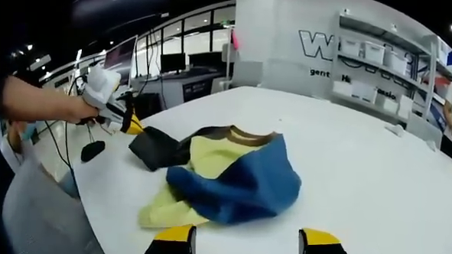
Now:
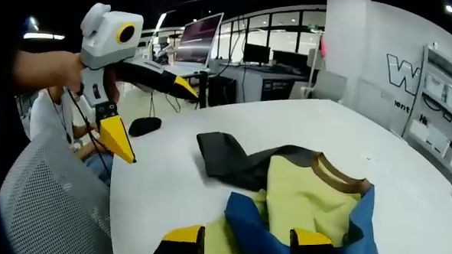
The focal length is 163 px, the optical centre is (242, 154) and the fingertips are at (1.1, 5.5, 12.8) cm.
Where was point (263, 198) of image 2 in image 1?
[191, 166]
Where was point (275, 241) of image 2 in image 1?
[203, 180]
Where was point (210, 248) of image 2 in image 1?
[159, 202]
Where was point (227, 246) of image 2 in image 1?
[173, 197]
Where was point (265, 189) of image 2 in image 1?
[190, 160]
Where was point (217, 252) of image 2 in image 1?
[166, 202]
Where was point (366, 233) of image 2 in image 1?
[280, 165]
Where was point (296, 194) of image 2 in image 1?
[216, 157]
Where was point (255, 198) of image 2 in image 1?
[186, 167]
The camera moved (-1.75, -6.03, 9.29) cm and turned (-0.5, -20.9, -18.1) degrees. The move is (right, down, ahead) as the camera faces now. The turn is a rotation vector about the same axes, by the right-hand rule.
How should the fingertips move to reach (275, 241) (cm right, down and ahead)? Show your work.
Match in image 1: (203, 180)
Lens distortion: too large to triangulate
Estimated depth ≈ 13.4 cm
Right of the camera ≈ 3.1 cm
Down from the camera ≈ 8.1 cm
From the fingertips = (right, down, depth) - fingertips = (3.1, 8.1, 13.4) - (1.1, 5.5, 12.8) = (2.0, 2.6, 0.6) cm
Between the fingers? no
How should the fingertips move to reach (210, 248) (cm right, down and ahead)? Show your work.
Match in image 1: (159, 202)
Lens distortion: too large to triangulate
Estimated depth ≈ 15.9 cm
Right of the camera ≈ -3.5 cm
Down from the camera ≈ 10.6 cm
From the fingertips = (right, down, depth) - fingertips = (-3.5, 10.6, 15.9) - (1.1, 5.5, 12.8) = (-4.6, 5.1, 3.1) cm
Between the fingers? no
